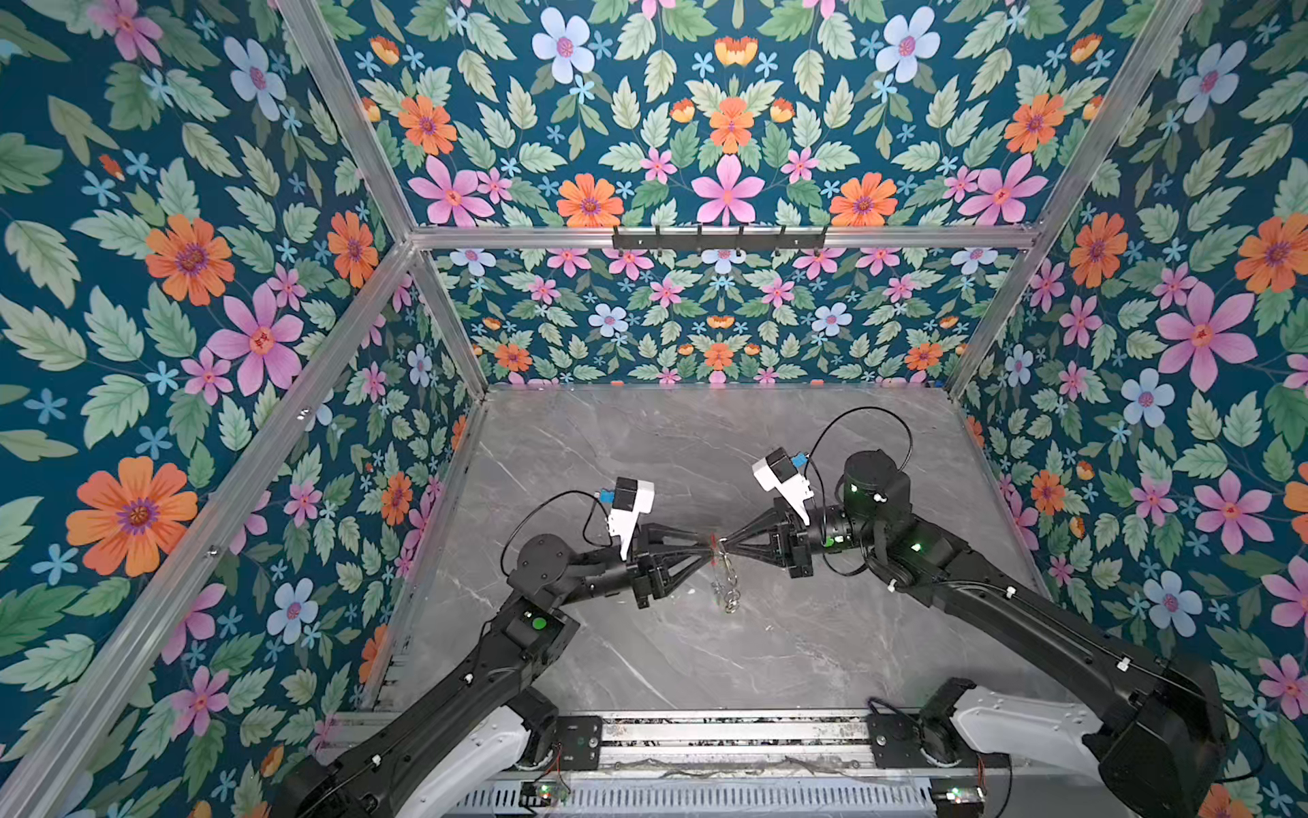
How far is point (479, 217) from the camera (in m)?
0.938
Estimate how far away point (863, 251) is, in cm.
99.4
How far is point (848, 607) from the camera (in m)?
0.893
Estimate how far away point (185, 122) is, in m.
0.560
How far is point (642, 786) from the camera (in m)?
0.724
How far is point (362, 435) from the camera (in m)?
0.874
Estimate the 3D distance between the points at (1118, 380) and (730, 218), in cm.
70.6
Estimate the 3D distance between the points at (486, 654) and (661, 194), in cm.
78.0
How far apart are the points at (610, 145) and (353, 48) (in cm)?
38.3
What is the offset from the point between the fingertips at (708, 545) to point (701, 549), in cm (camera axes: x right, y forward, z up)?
-1.0, -2.1, 0.1
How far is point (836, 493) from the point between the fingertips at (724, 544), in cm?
15.5
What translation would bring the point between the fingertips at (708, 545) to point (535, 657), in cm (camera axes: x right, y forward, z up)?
-19.8, -6.7, -11.1
